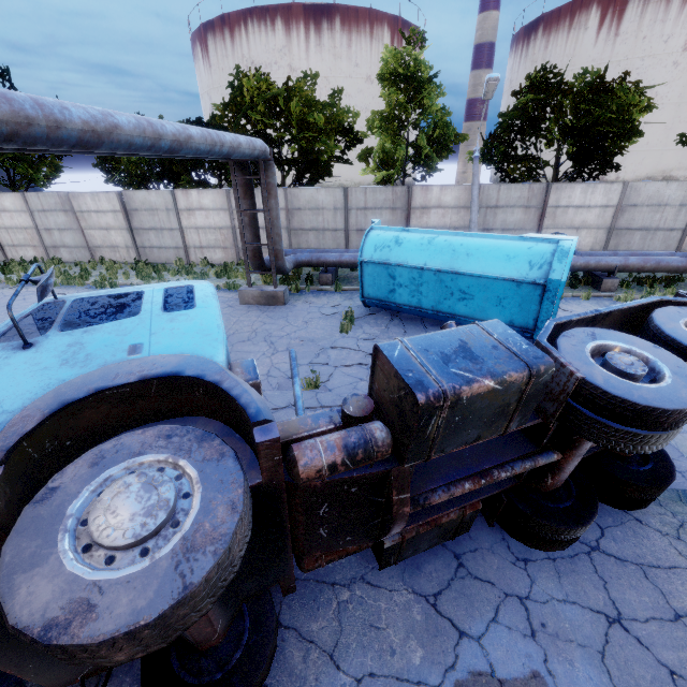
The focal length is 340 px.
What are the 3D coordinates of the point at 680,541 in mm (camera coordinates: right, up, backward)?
(4458, -2624, -4551)

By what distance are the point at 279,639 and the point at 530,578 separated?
119 inches

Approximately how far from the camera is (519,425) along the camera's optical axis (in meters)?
3.38

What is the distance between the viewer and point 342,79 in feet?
220

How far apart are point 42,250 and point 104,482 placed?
24.4m

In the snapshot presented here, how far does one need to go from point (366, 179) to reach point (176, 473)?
274 ft

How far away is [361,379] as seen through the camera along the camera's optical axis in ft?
26.9

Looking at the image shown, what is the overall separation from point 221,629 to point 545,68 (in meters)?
24.0

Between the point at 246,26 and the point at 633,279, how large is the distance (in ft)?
265

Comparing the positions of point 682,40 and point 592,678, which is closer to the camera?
point 592,678

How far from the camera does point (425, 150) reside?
1878 cm

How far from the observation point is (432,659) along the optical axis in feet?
11.6

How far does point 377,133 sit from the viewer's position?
20234mm

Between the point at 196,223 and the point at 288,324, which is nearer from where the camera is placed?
the point at 288,324

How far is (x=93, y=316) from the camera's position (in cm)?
425

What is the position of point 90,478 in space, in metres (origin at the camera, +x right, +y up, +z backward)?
(-1.59, -0.85, -2.16)

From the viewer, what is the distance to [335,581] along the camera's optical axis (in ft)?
13.8

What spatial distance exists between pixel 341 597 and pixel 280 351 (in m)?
6.40

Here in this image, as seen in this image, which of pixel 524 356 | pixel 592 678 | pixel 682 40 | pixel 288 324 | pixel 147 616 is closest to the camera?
pixel 147 616

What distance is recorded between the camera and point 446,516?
13.7 feet

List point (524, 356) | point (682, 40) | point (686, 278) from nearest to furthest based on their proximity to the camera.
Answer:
point (524, 356), point (686, 278), point (682, 40)

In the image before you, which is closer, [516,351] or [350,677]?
[516,351]

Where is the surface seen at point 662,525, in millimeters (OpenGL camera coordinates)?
(4423, -2520, -4758)
